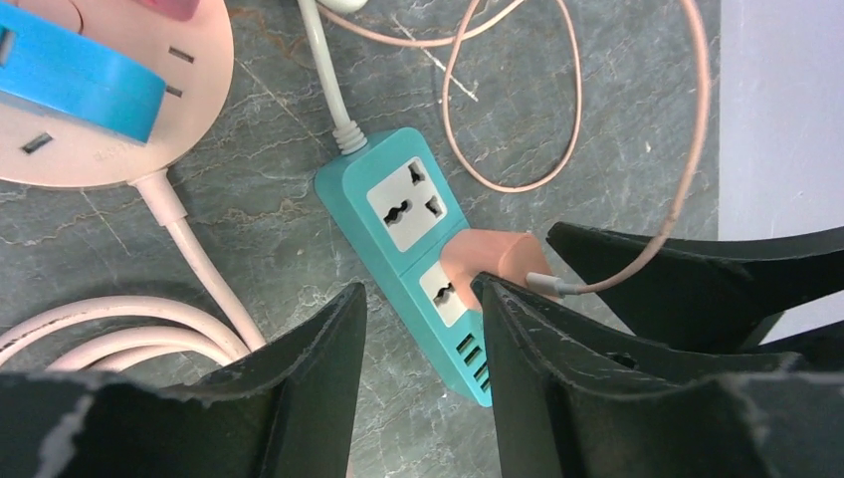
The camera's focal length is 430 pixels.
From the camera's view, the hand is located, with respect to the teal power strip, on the right.
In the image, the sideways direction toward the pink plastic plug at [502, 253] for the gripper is right.
